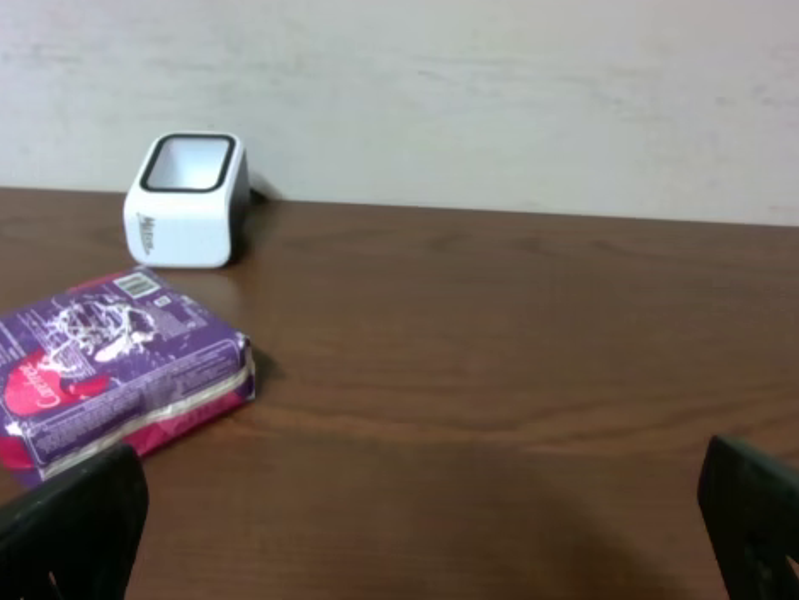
Input: The printed barcode at (x=136, y=284) — how far ahead of the fingertips along the approach axis? (Unit: centimeters)
Output: 24.9
Input: Determine if the printed barcode at (x=136, y=284) is positioned left of the end effector. Write 1 for yes and 0 for no.
Output: 1
Input: Is the purple packet beyond where the jaws end up after a 32 cm advance along their pointing direction? Write 1 for yes and 0 for no.
Output: 0
Input: What lateral offset do the fingertips have to make up to be aligned with the purple packet? (Unit: centimeters)
Output: left by 15.7
